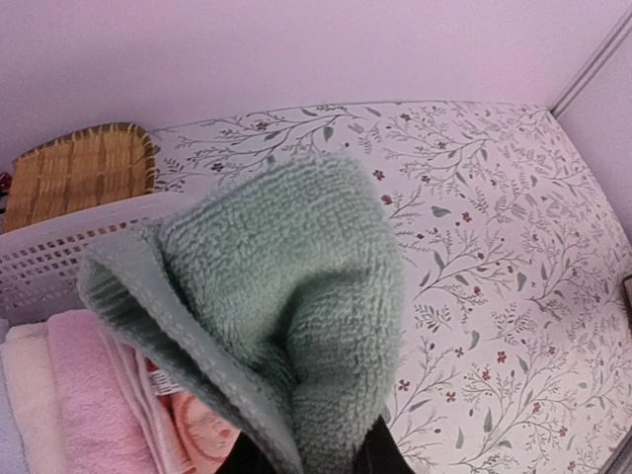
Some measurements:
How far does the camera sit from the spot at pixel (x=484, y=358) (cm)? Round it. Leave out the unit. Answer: 36
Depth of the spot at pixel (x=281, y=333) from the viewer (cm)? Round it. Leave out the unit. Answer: 8
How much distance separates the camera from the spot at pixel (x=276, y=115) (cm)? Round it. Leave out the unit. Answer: 46
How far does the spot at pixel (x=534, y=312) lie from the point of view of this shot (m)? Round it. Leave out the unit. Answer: 0.40
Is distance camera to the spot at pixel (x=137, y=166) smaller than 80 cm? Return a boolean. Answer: true
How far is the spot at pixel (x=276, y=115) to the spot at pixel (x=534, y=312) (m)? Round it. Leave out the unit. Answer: 0.47
